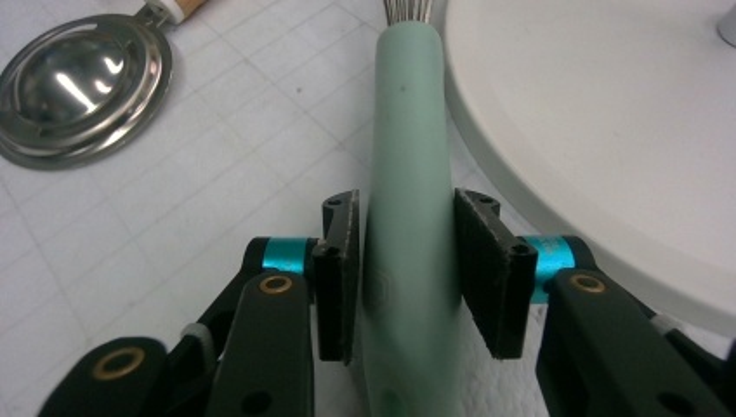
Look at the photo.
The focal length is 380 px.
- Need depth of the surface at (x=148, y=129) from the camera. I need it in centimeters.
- 13.9 centimeters
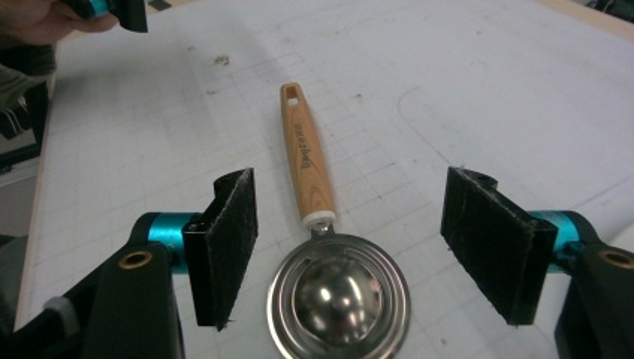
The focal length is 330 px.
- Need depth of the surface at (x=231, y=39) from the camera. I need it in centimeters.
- 36.7 centimeters
